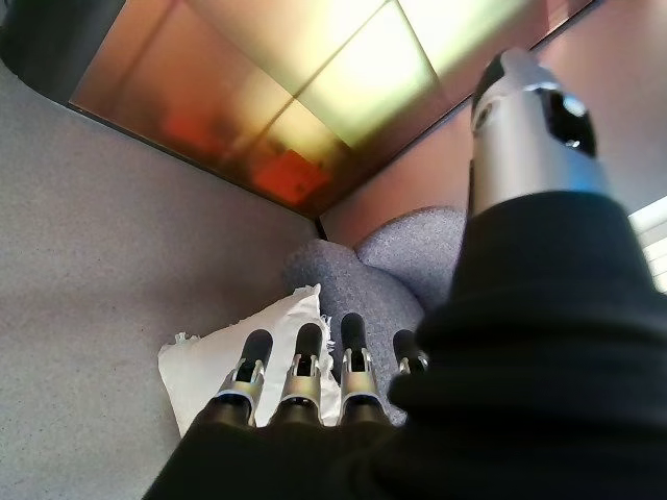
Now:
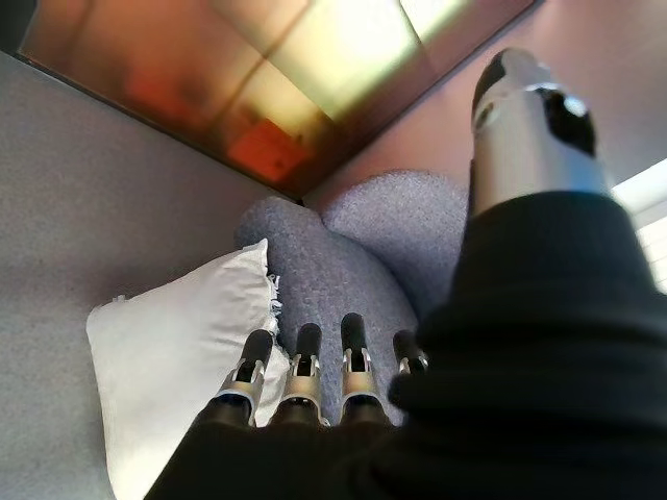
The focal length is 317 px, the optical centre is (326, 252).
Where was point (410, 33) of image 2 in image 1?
[426, 68]
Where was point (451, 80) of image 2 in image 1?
[464, 109]
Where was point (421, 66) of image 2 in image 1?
[436, 97]
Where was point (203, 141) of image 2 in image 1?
[231, 171]
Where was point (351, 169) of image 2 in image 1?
[367, 190]
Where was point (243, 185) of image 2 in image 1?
[267, 210]
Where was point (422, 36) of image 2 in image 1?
[438, 70]
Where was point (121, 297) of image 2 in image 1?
[182, 334]
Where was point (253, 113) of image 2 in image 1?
[279, 144]
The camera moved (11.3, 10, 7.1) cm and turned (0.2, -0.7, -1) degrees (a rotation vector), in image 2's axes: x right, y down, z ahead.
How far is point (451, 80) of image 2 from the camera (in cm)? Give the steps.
Same point in image 1: (464, 109)
Lens distortion: small
Without the rotation = (464, 109) rotated by (-0.2, 0.7, 1) degrees = (471, 112)
Parallax in y = 112 − 80 = 32 px
Pixels from centre = 112 − 252 = -140 px
Depth = (focal length × move down − pixels from centre × move ahead) ÷ parallax = (317 × 10 − (-140) × 7.1) ÷ 32 = (3170 − (-994)) ÷ 32 = 4164 ÷ 32 = 130.1 cm
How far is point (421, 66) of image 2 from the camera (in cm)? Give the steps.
Same point in image 1: (436, 97)
Lens distortion: small
Without the rotation = (436, 97) rotated by (-0.2, 0.7, 1) degrees = (443, 100)
Parallax in y = 100 − 66 = 34 px
Pixels from centre = 100 − 252 = -152 px
Depth = (focal length × move down − pixels from centre × move ahead) ÷ parallax = (317 × 10 − (-152) × 7.1) ÷ 34 = (3170 − (-1079.2)) ÷ 34 = 4249.2 ÷ 34 = 125.0 cm
